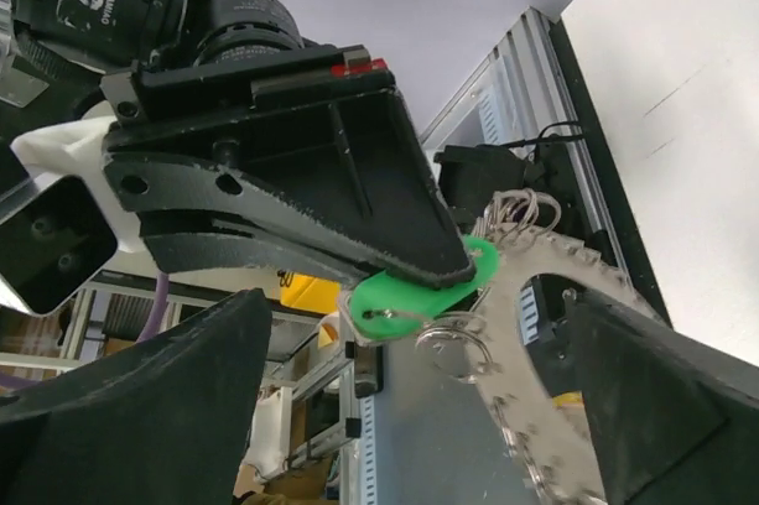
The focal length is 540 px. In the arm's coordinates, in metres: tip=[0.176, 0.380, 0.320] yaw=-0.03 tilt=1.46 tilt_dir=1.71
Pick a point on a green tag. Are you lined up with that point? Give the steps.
Green tag: at (419, 290)
Spot straight below the gripper: (425, 297)
Offset right in the picture ≈ -0.003 m
Offset up in the picture ≈ 0.003 m
Picture right, in the arm's axes = (cos(yaw), sin(yaw)) = (cos(-0.03), sin(-0.03)) = (1.000, -0.030)
Picture up, in the arm's axes = (-sin(yaw), cos(yaw)) = (0.030, 1.000)
Move = offset right × picture right + offset up × picture up = -0.003 × (1.000, -0.030) + 0.003 × (0.030, 1.000) = (-0.003, 0.003) m
Goal = tip + move = (0.176, 0.380) + (-0.003, 0.003) = (0.173, 0.383) m
Length of the move = √((-0.003)² + 0.003²) = 0.004 m
Lined up (within 0.02 m)? 0.004 < 0.02, so yes
